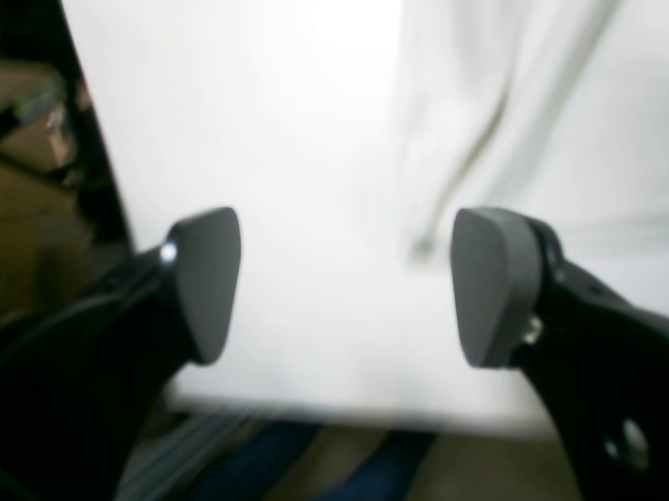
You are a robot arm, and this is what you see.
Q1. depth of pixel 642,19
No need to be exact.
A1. 0.15 m

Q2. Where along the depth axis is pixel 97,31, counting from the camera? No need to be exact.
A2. 0.33 m

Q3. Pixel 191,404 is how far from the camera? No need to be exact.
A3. 0.38 m

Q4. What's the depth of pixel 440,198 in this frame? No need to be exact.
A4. 0.21 m

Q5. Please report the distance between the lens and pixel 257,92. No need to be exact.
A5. 0.26 m

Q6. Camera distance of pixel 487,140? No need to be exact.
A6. 0.19 m

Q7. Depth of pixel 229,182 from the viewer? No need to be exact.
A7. 0.29 m

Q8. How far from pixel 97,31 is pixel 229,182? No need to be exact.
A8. 0.19 m

